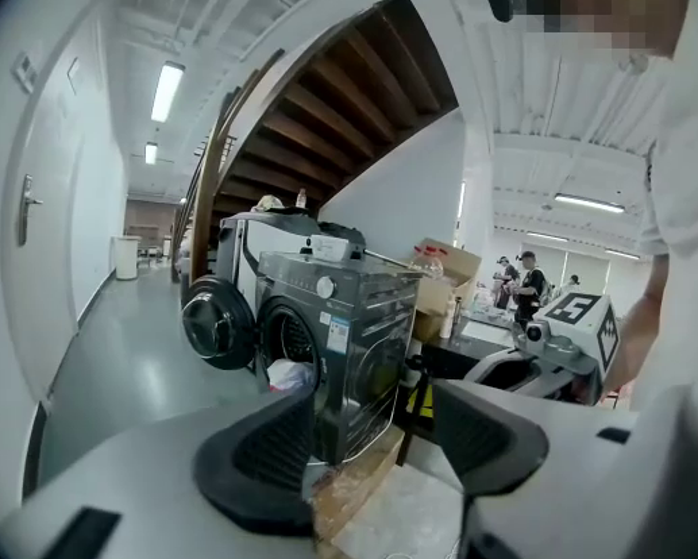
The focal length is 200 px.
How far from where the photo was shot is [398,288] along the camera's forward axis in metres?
0.765

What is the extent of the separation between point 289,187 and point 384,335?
1997 mm

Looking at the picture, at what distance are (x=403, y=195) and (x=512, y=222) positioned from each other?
12.515ft

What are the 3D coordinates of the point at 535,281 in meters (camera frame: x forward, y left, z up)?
(1.887, -2.244, -0.023)

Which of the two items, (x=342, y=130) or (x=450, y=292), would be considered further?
(x=342, y=130)

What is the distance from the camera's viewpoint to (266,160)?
165.9 centimetres

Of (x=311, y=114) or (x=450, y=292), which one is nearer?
(x=450, y=292)

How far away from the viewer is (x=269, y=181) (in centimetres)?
191.5

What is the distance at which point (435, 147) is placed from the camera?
1.704 meters

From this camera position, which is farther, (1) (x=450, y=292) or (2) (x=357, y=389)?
(1) (x=450, y=292)

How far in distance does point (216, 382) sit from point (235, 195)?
171.5 cm

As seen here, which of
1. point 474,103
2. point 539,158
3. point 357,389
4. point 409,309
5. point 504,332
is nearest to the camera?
point 357,389

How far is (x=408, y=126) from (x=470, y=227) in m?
1.322

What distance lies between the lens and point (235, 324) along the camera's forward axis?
34.68 inches

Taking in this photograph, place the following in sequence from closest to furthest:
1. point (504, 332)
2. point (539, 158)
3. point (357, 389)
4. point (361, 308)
point (361, 308), point (357, 389), point (504, 332), point (539, 158)

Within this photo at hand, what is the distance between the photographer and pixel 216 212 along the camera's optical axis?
210.5cm

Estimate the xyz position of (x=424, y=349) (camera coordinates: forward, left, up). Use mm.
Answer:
(833, -330, -310)

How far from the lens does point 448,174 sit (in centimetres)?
167.3

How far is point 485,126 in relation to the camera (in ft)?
4.746

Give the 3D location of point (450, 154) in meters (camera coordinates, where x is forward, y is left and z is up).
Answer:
(1.640, -0.954, 1.222)

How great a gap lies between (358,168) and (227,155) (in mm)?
1358

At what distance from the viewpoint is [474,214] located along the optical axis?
2.076 m

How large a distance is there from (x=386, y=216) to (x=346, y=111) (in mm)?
1077
